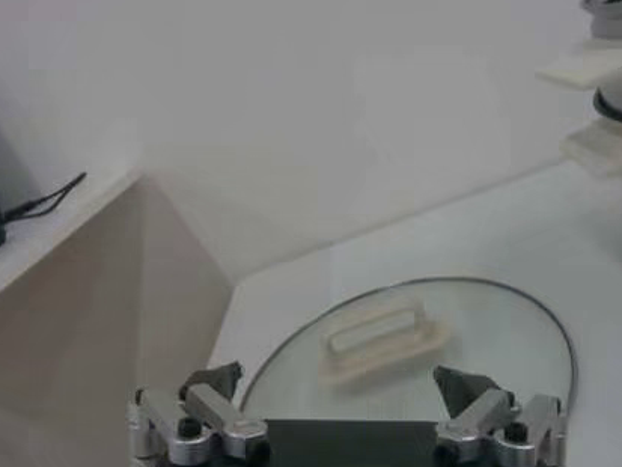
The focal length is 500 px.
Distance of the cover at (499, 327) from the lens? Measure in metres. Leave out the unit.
0.406
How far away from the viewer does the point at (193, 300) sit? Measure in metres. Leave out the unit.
0.740
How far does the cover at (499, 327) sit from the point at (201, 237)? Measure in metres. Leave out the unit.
0.438
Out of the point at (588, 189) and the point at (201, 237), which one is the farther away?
point at (201, 237)
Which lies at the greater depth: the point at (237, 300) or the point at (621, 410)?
point at (237, 300)
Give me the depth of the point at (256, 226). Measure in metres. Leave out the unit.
0.696
